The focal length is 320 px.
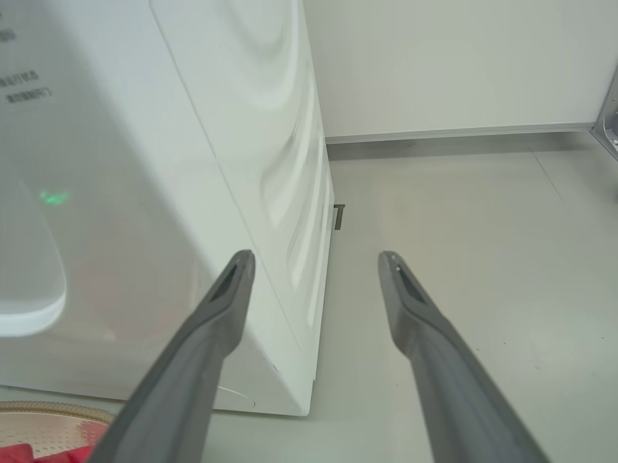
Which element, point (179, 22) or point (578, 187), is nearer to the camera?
point (179, 22)

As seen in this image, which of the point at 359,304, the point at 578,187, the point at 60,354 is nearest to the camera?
the point at 60,354

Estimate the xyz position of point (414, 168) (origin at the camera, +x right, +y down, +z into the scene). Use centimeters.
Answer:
(24.4, -14.7, 73.8)

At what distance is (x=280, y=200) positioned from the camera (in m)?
0.29

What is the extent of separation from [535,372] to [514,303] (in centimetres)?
10.1

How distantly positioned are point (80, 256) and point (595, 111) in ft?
2.81

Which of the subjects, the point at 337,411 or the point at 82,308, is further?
the point at 337,411

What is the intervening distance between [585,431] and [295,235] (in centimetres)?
38.7

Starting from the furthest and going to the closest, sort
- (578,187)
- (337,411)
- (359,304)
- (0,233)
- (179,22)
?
(578,187) → (359,304) → (337,411) → (0,233) → (179,22)

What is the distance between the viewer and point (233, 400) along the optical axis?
0.35 metres

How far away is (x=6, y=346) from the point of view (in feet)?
1.02

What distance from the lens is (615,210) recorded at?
0.56 meters

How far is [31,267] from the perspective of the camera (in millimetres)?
231

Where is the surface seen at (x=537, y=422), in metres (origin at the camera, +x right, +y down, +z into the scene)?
(0.259, 0.217, 0.356)

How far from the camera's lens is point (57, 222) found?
156 mm

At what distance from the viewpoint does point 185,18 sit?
148 millimetres

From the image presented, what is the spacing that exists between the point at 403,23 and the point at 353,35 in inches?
3.51

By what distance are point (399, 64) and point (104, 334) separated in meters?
0.64

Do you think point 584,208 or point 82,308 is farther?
point 584,208

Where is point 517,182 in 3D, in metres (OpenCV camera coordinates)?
(0.425, -0.101, 0.650)

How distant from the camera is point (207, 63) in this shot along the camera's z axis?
167mm

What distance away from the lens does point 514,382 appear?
390 millimetres

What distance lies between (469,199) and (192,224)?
614 millimetres
